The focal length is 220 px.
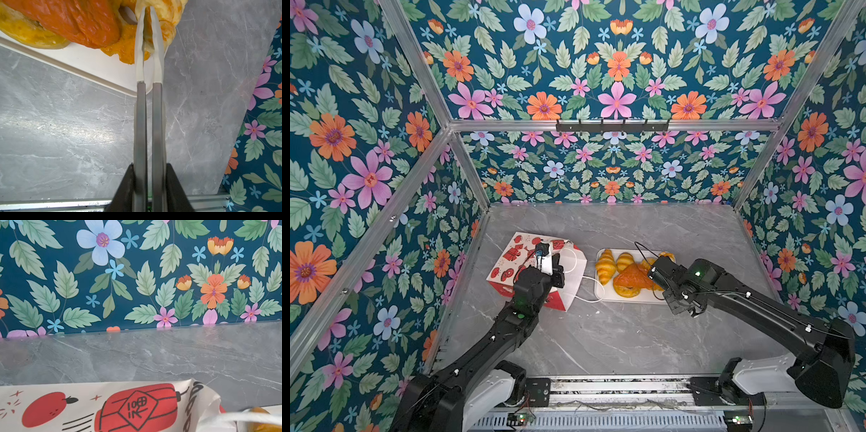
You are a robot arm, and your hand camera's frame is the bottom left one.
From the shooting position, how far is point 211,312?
551 mm

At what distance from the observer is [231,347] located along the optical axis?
17.89 inches

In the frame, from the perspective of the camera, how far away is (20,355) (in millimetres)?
477

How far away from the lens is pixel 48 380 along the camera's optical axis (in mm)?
412

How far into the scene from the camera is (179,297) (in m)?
0.528

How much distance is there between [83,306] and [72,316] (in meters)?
0.034

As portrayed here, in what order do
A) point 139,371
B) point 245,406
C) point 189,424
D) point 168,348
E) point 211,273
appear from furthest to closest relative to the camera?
1. point 211,273
2. point 168,348
3. point 139,371
4. point 245,406
5. point 189,424

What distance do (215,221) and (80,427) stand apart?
0.450 meters

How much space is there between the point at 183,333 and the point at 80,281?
243mm

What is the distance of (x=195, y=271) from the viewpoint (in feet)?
1.644

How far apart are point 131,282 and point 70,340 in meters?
0.177

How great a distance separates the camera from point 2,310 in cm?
52.7

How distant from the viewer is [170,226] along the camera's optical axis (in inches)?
18.06

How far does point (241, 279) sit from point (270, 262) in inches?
3.13

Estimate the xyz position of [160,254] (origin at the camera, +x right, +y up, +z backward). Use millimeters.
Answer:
(46, 141, -483)

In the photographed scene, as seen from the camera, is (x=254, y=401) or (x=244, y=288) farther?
(x=244, y=288)

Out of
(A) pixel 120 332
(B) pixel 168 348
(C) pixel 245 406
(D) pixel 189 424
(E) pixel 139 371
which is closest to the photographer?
(D) pixel 189 424

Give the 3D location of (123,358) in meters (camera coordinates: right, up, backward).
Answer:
(-0.031, -0.062, -0.444)

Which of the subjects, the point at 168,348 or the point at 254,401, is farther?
the point at 168,348

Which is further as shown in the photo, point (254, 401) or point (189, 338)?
point (189, 338)

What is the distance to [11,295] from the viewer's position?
51.4 cm

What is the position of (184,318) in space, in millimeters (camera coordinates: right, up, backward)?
(116, 18, -554)

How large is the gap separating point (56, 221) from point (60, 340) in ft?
0.696
